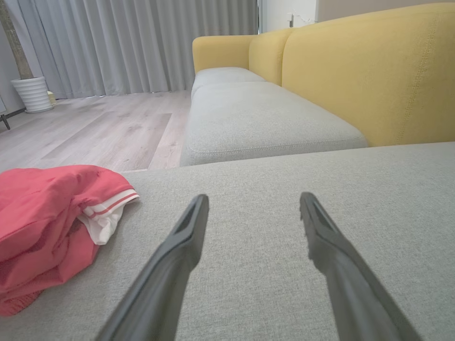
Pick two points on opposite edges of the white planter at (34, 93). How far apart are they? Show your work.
Real size ≈ 28.3 cm
Opposite edges: (21, 97), (47, 90)
Apparent size = √((47 − 21)² + (97 − 90)²) = 27 px
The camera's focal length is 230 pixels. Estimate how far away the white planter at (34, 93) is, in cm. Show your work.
Depth = focal length × real size ÷ apparent size = 230 × 28.3 ÷ 27 = 241.1 cm
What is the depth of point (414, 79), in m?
0.59
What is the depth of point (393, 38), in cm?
63.1
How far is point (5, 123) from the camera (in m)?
2.04
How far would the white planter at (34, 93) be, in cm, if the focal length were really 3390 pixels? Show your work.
Depth = focal length × real size ÷ apparent size = 3390 × 28.3 ÷ 27 = 3553.2 cm
